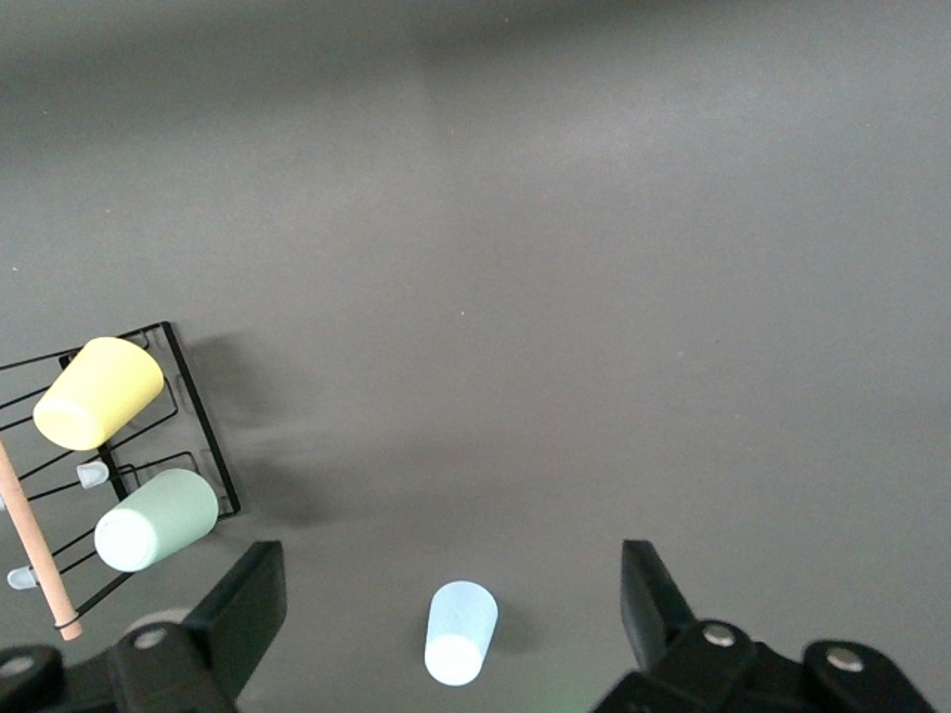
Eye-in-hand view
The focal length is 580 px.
1. Could a parallel gripper set to 100 mm close around the yellow cup near (x=97, y=392)? Write 1 for yes and 0 for no.
1
2. Give me the longest visible dimension of the blue cup near (x=458, y=632). Measure in mm. No need to be exact.
103 mm
3. For a two-finger grasp, how wide is the blue cup near (x=458, y=632)? Measure in mm. No need to be exact.
67 mm
4. How far apart are the yellow cup near (x=97, y=392) and the green cup near (x=156, y=517) in real space, point to point? Measure in mm. No need to be exact.
120 mm
5. How far does the blue cup near (x=458, y=632) lie from the point of view of this shot? Measure in mm. No need to be exact.
568 mm
6. Camera distance of the green cup near (x=156, y=517)? Measure in mm. No need to be exact.
505 mm
7. How far from the camera would you say the yellow cup near (x=97, y=392) is? Measure in mm. No need to be exact.
489 mm
8. What's the z-distance of the holder from the camera? Measure in mm. No need to be exact.
632 mm
